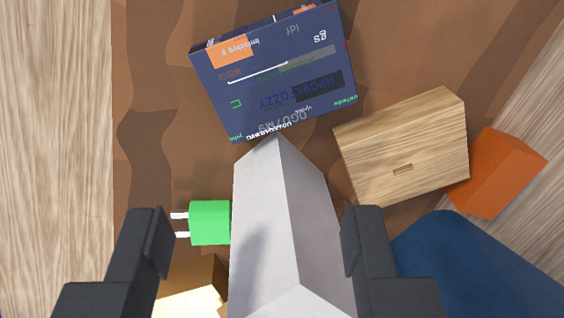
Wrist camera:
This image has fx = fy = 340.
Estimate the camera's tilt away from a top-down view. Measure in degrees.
35 deg
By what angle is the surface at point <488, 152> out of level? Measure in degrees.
90 deg
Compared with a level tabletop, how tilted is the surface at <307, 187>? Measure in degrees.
90 deg
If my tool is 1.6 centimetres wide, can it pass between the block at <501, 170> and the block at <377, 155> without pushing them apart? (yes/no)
no
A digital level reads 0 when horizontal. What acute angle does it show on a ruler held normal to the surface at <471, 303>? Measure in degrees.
0 deg
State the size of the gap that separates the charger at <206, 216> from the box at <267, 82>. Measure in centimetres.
6.3 centimetres
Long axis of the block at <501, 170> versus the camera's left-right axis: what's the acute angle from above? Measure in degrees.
68 deg
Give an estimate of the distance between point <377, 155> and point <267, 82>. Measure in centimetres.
9.4 centimetres
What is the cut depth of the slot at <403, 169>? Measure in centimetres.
0.3 centimetres
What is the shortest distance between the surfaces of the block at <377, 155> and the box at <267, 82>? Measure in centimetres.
2.3 centimetres
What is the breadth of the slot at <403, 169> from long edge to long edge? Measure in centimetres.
0.6 centimetres
